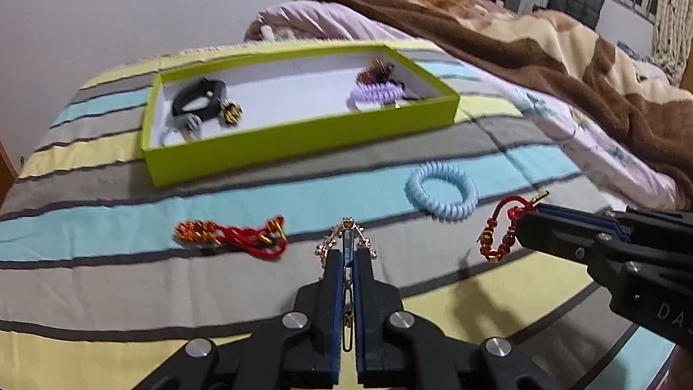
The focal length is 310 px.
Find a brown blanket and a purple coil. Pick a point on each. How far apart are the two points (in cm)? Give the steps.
Brown blanket: at (543, 51), depth ~ 63.1 cm
Purple coil: at (388, 92), depth ~ 29.5 cm
Offset in the image plane ~ 51.7 cm
Depth offset = 63.1 - 29.5 = 33.6 cm
Straight-line distance = sqrt(offset in the image plane**2 + depth offset**2) = sqrt(51.7**2 + 33.6**2) = 61.7 cm
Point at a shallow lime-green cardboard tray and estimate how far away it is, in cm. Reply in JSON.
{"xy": [177, 163], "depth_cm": 19.5}
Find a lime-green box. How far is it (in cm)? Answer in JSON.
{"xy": [312, 67], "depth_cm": 35.3}
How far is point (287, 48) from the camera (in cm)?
41.7
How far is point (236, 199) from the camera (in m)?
0.20
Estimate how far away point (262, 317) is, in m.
0.14
